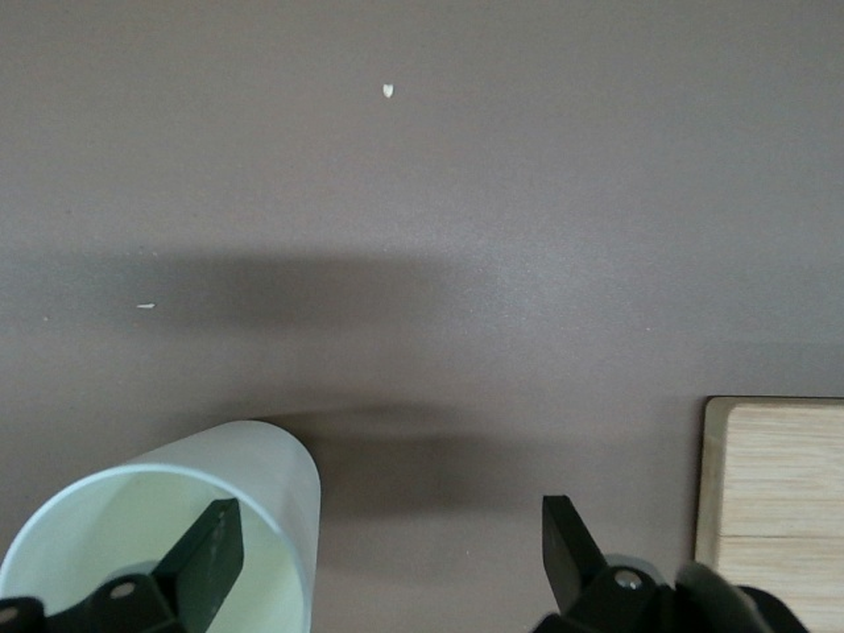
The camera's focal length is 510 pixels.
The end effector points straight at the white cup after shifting 88 millimeters to the left and 5 millimeters down.
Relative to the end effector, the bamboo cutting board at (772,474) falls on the right.
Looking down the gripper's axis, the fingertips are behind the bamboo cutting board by 31 millimeters.
